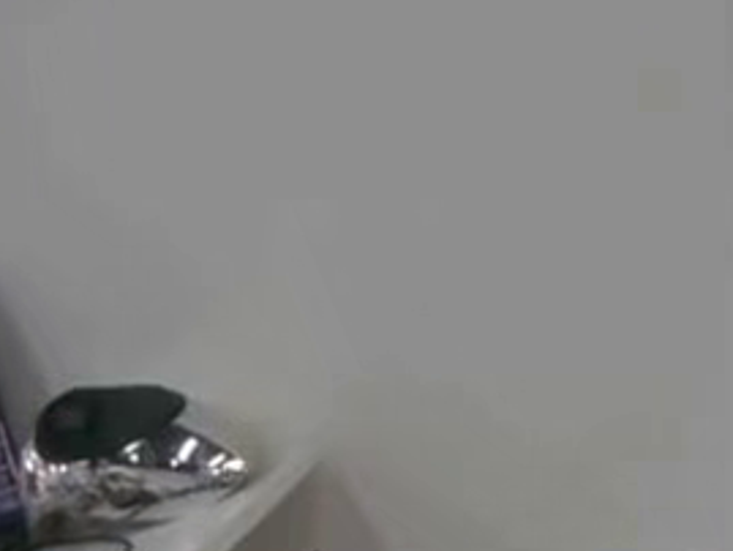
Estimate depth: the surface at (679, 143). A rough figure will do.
25in
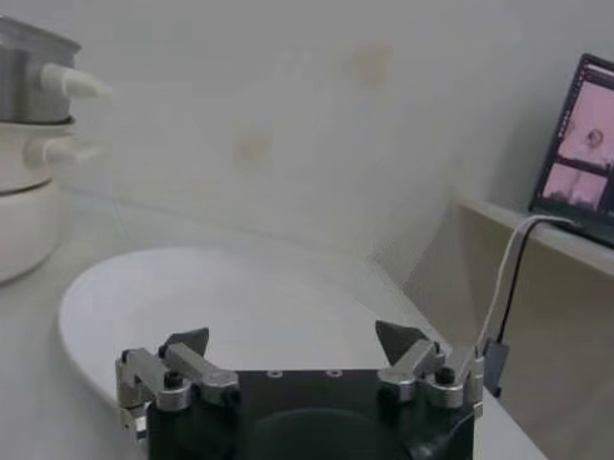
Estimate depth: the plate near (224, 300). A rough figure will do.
17in
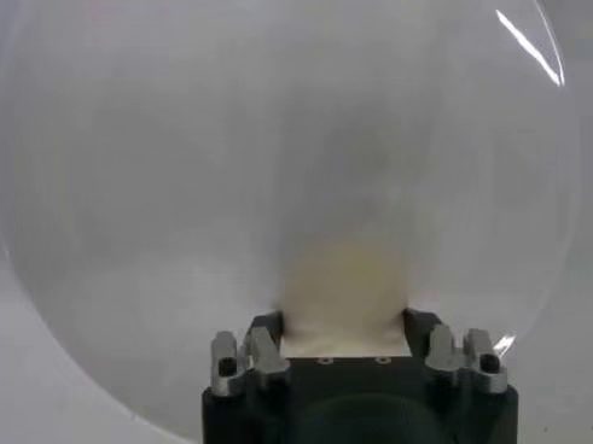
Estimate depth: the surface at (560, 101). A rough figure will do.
9in
